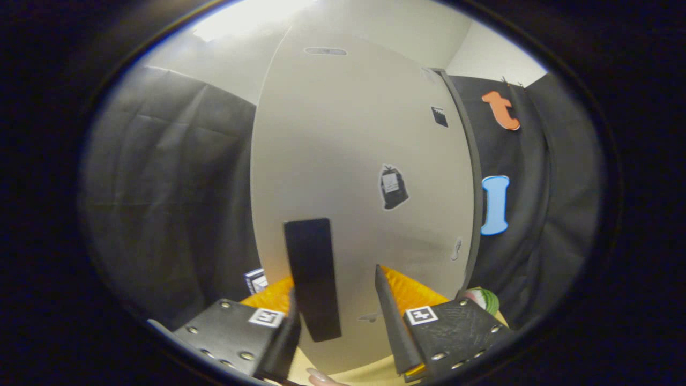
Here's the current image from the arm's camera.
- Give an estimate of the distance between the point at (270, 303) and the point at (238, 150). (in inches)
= 39
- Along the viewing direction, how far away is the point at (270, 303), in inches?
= 3
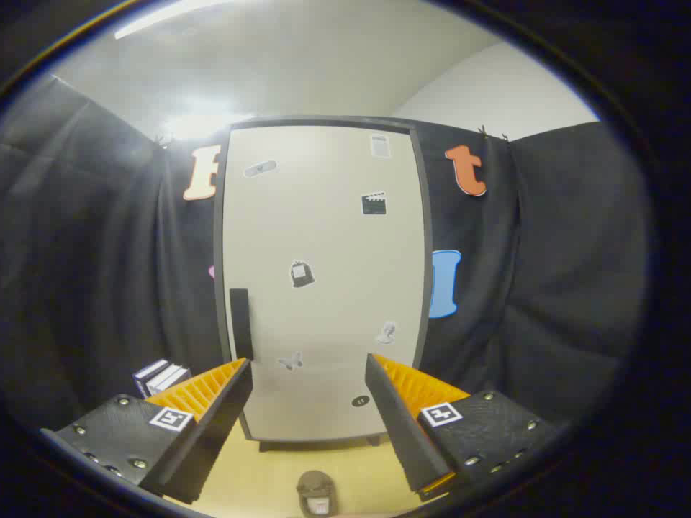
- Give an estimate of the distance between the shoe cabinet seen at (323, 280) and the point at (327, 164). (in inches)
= 10
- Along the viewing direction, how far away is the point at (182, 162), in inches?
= 34
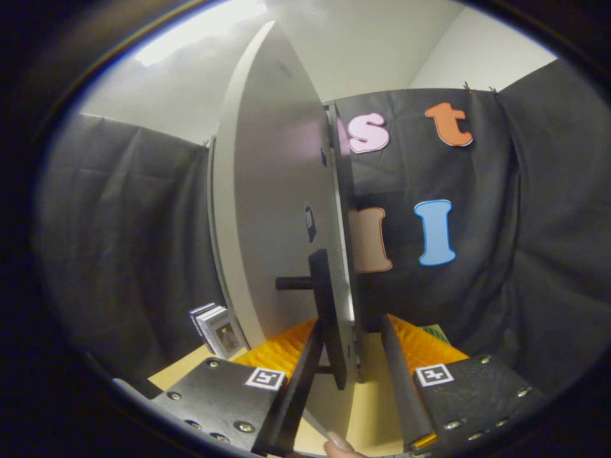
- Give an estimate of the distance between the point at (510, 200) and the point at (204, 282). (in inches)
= 65
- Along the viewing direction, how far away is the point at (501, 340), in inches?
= 20
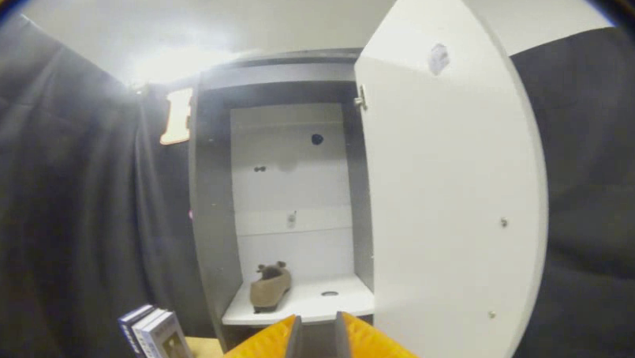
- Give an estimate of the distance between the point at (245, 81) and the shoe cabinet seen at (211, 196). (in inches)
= 13
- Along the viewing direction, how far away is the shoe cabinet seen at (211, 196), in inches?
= 21
